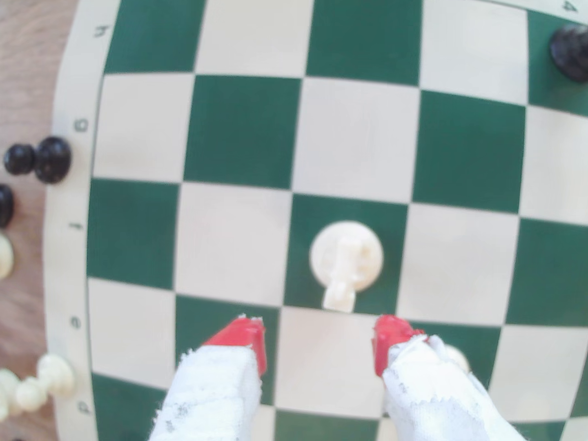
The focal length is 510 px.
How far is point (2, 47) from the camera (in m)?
0.162
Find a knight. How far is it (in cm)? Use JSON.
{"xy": [346, 261], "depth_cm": 14.0}
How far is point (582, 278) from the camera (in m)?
0.158
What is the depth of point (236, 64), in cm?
15.8
